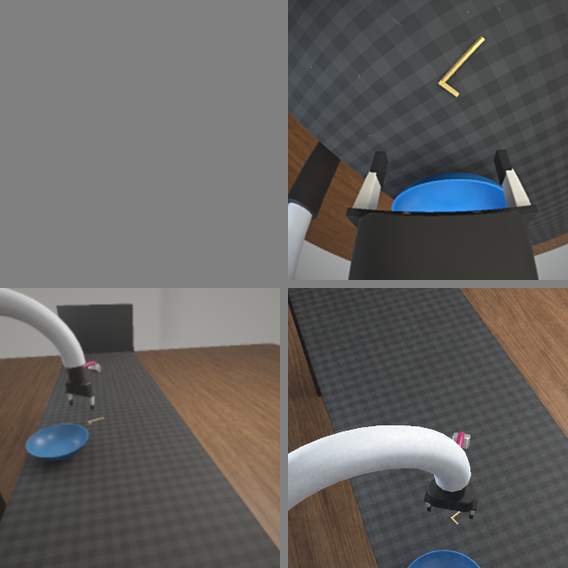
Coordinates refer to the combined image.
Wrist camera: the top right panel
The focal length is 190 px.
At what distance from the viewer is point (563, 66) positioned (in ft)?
0.499

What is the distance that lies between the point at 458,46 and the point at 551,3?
3.95 inches

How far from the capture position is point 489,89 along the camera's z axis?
0.594 feet

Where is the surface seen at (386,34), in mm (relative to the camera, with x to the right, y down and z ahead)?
(-39, -94, 152)

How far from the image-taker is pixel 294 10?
0.129 m

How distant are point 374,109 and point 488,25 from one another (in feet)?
0.475

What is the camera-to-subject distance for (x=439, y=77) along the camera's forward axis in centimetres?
17.7

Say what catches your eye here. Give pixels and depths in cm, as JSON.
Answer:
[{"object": "bowl", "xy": [451, 194], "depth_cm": 29.3}, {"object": "hex key", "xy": [458, 66], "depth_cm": 16.3}]

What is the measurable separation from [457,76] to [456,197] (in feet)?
0.657

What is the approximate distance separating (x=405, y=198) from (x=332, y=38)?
0.231 meters

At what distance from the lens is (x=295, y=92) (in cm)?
19.2

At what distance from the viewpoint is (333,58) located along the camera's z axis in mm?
166

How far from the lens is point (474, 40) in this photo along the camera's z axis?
5.91 inches

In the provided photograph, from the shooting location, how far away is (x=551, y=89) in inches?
6.77

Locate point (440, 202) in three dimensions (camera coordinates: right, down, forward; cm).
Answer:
(2.1, 10.7, 31.1)
